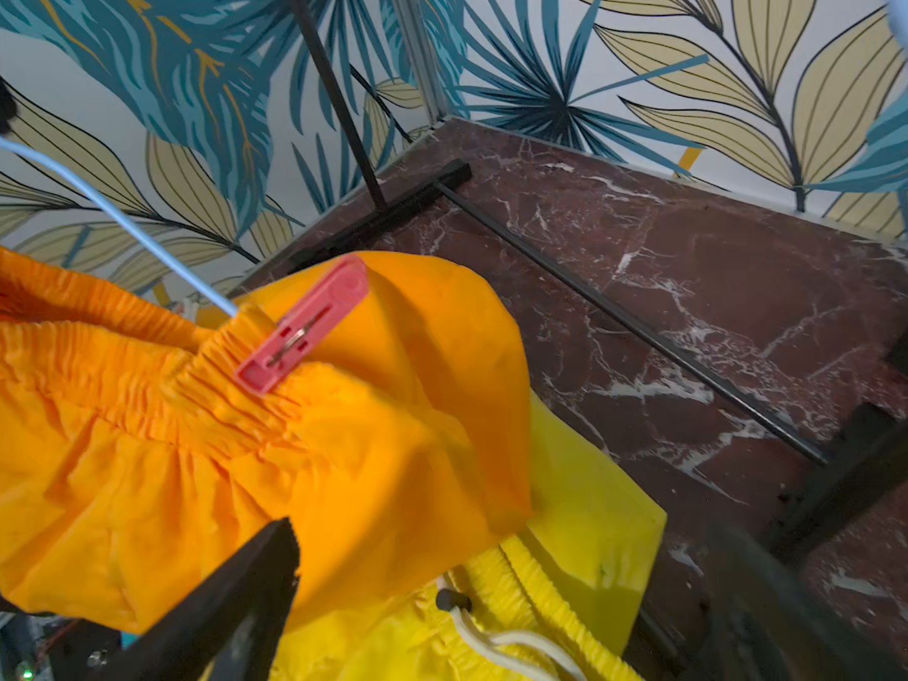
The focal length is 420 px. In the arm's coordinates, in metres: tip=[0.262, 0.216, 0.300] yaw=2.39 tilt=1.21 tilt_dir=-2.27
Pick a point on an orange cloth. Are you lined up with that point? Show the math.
Orange cloth: at (116, 463)
Spot straight below the gripper: (545, 634)
Offset right in the picture ~ -0.186 m
Offset up in the picture ~ 0.051 m
Picture right, in the arm's axes = (cos(yaw), sin(yaw)) = (cos(2.39), sin(2.39)) = (-0.731, 0.683)
Picture up, in the arm's axes = (-sin(yaw), cos(yaw)) = (-0.683, -0.731)
Move = offset right * picture right + offset up * picture up = -0.186 * (-0.731, 0.683) + 0.051 * (-0.683, -0.731) = (0.101, -0.164) m
New position = tip + move = (0.262, 0.216) + (0.101, -0.164) = (0.363, 0.052) m
Length of the move = sqrt(0.101**2 + (-0.164)**2) = 0.193 m
Lined up (within 0.02 m)? 0.193 >= 0.02, so no
